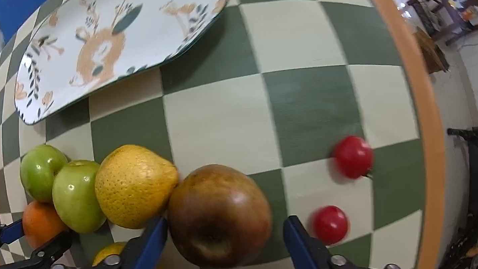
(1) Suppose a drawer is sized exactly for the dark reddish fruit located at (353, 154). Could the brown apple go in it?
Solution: No.
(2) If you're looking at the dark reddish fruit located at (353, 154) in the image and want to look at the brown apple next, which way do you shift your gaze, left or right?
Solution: Left.
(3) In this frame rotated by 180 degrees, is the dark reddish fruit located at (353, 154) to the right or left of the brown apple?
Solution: Left.
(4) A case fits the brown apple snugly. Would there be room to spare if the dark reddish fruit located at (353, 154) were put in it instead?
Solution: Yes.
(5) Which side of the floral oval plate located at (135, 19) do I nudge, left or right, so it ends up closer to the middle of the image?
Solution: Left.
